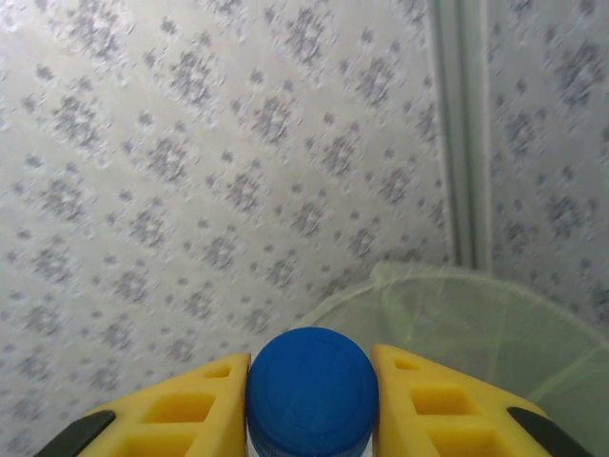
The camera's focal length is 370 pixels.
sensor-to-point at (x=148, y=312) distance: 480 mm
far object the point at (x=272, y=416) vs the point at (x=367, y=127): the point at (x=367, y=127)
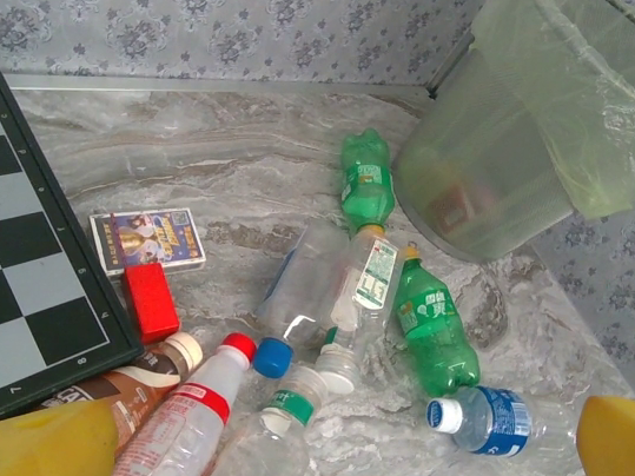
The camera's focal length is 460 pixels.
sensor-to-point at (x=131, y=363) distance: 338 mm
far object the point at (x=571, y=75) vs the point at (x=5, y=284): the point at (x=571, y=75)
